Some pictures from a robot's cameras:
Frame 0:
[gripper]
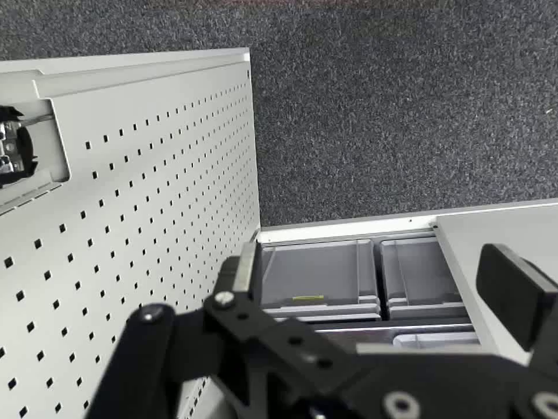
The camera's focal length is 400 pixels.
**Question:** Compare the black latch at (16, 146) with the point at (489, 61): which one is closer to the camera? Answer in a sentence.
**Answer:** Between the black latch at (16, 146) and the point at (489, 61), the one more in the foreground is the black latch at (16, 146).

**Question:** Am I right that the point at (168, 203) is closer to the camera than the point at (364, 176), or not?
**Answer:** yep

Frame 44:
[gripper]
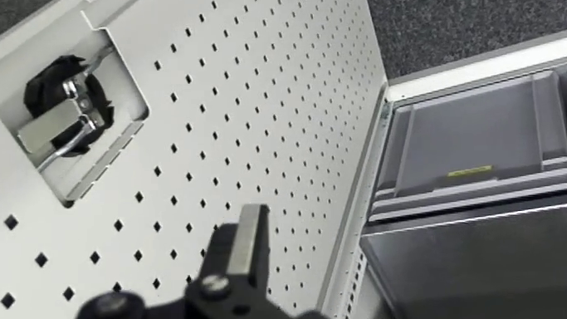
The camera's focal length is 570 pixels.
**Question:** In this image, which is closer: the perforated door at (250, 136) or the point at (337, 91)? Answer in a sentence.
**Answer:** Comparing the perforated door at (250, 136) with the point at (337, 91), the nearer to the camera is the perforated door at (250, 136).

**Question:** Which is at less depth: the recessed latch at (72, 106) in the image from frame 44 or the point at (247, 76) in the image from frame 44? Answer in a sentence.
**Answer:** Depth-wise, of the recessed latch at (72, 106) in the image from frame 44 and the point at (247, 76) in the image from frame 44, the nearer is the recessed latch at (72, 106) in the image from frame 44.

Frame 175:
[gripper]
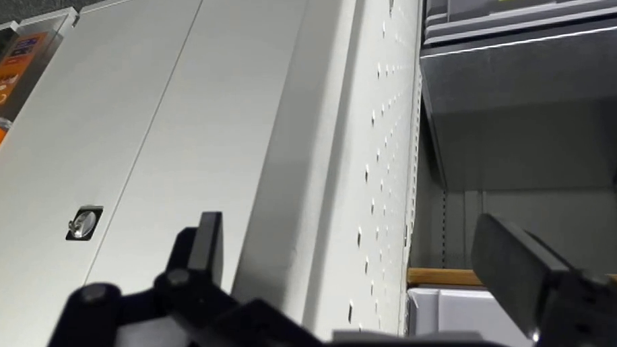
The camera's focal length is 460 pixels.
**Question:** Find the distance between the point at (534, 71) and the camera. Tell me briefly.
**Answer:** The depth at the point at (534, 71) is 107 cm.

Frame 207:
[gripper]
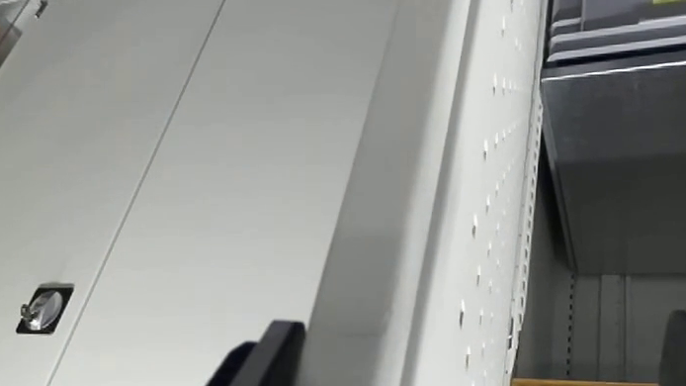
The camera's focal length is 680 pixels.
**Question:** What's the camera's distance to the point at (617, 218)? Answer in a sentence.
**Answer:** The camera is separated from the point at (617, 218) by 130 cm.

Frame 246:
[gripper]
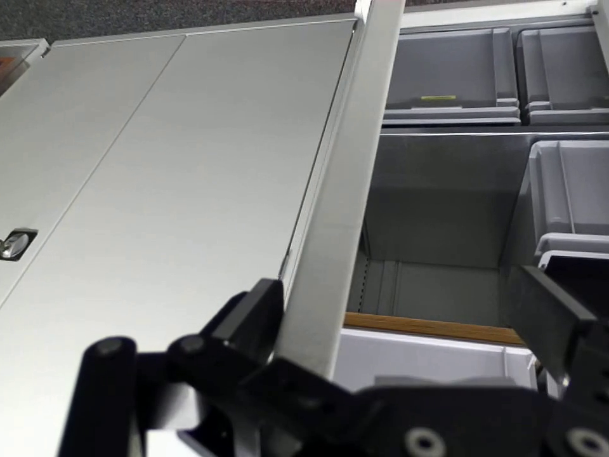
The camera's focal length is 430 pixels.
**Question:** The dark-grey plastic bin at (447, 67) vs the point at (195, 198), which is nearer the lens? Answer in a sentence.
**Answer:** Of the dark-grey plastic bin at (447, 67) and the point at (195, 198), the lower depth value goes to the point at (195, 198).

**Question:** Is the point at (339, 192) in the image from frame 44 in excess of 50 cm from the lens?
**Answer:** yep

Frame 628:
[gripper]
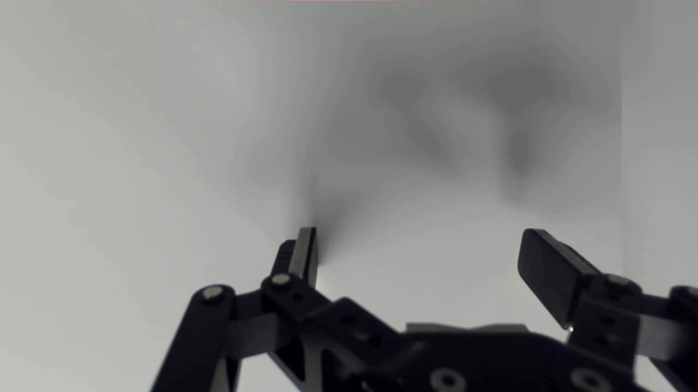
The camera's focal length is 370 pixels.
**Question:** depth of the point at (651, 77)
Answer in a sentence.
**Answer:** Measured from the camera, the point at (651, 77) is 28 cm away.

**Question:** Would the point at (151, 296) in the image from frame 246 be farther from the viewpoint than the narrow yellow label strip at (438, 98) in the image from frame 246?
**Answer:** nope

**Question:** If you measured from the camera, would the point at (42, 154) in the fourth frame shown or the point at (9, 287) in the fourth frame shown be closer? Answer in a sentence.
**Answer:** The nearer to the camera, of the point at (42, 154) in the fourth frame shown and the point at (9, 287) in the fourth frame shown, is the point at (9, 287) in the fourth frame shown.

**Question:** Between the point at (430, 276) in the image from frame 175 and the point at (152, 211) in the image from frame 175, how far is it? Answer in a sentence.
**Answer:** The estimated distance from the point at (430, 276) in the image from frame 175 to the point at (152, 211) in the image from frame 175 is 63 cm.

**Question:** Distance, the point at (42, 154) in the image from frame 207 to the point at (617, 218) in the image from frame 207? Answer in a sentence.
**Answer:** The vector from the point at (42, 154) in the image from frame 207 to the point at (617, 218) in the image from frame 207 has a length of 118 cm.

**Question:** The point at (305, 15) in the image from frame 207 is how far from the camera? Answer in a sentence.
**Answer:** The camera is separated from the point at (305, 15) in the image from frame 207 by 138 cm.

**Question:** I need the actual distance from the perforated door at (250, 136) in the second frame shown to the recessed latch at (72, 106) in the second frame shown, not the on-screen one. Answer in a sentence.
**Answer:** The distance of the perforated door at (250, 136) in the second frame shown from the recessed latch at (72, 106) in the second frame shown is about 31 cm.

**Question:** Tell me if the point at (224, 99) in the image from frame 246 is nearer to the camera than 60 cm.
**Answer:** nope

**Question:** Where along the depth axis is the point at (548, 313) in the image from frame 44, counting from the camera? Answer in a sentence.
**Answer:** The depth of the point at (548, 313) in the image from frame 44 is 111 cm.

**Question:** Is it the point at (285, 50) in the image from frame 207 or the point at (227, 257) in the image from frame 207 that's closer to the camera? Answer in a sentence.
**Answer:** Looking at the point at (285, 50) in the image from frame 207 and the point at (227, 257) in the image from frame 207, the camera sits closer to the point at (227, 257) in the image from frame 207.

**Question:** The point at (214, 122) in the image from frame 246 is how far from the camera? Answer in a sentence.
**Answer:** The point at (214, 122) in the image from frame 246 has a depth from the camera of 122 cm.

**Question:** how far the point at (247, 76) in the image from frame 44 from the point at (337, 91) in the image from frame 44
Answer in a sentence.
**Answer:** Between the point at (247, 76) in the image from frame 44 and the point at (337, 91) in the image from frame 44, the distance is 38 cm.

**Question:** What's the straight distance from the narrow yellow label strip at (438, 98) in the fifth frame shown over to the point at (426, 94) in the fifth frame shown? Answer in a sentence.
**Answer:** The direct distance between the narrow yellow label strip at (438, 98) in the fifth frame shown and the point at (426, 94) in the fifth frame shown works out to 4 cm.

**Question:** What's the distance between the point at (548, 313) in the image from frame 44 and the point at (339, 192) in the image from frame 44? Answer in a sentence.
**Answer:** The point at (548, 313) in the image from frame 44 and the point at (339, 192) in the image from frame 44 are 49 cm apart.

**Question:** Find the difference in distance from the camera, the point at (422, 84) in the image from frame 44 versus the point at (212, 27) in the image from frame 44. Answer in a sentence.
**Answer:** How much farther the point at (422, 84) in the image from frame 44 is than the point at (212, 27) in the image from frame 44 from the camera: 77 cm.

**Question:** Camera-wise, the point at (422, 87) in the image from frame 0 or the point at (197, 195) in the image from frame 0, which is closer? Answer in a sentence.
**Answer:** Between the point at (422, 87) in the image from frame 0 and the point at (197, 195) in the image from frame 0, the one more in the foreground is the point at (197, 195) in the image from frame 0.

